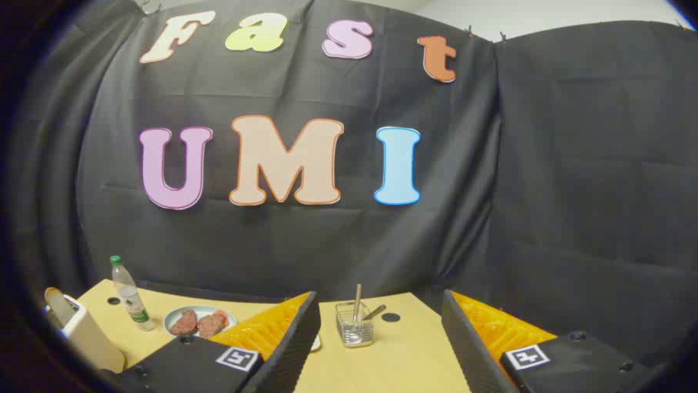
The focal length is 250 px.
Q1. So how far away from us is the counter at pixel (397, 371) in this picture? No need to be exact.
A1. The counter at pixel (397, 371) is at a depth of 40 cm.

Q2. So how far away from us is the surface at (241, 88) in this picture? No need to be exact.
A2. The surface at (241, 88) is at a depth of 74 cm.

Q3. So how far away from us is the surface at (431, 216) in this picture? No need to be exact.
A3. The surface at (431, 216) is at a depth of 89 cm.

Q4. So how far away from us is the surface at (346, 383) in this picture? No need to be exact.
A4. The surface at (346, 383) is at a depth of 37 cm.

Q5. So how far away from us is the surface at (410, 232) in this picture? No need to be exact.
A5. The surface at (410, 232) is at a depth of 88 cm.

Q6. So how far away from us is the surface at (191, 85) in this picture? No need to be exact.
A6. The surface at (191, 85) is at a depth of 69 cm.

